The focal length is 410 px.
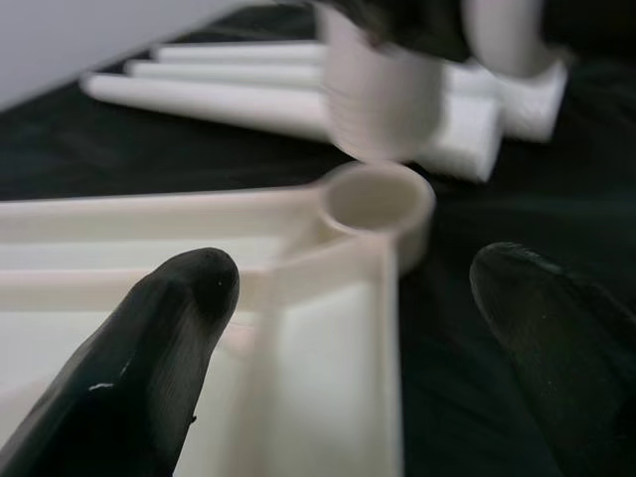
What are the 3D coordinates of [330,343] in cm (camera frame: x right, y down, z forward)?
(0.4, 4.8, 18.5)

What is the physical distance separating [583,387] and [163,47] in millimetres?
497

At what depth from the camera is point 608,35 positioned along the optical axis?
0.068m

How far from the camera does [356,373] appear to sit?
0.171m

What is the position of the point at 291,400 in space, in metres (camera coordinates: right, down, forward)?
(-0.012, 0.068, 0.168)

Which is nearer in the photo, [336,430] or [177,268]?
[177,268]

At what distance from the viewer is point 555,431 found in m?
0.072

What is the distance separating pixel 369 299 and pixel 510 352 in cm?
11.5

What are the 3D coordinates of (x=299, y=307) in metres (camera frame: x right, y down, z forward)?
(-0.011, 0.035, 0.202)

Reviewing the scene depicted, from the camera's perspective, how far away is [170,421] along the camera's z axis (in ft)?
0.219

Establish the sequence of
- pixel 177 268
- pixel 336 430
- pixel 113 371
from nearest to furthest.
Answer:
1. pixel 113 371
2. pixel 177 268
3. pixel 336 430

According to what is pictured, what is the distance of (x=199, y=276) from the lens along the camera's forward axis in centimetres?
8.0

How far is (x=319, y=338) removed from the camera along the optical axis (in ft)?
0.617

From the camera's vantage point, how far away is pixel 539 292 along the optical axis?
0.249 feet

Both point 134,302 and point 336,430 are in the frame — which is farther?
point 336,430

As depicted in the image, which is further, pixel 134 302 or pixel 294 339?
pixel 294 339

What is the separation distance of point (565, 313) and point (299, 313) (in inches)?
5.64

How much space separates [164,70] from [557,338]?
0.473 meters

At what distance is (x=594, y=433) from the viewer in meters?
0.063

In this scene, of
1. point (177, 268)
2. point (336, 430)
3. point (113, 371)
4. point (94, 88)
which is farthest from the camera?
point (94, 88)

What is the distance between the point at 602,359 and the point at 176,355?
68 mm

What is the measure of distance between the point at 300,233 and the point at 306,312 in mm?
56

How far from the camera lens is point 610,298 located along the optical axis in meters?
0.069
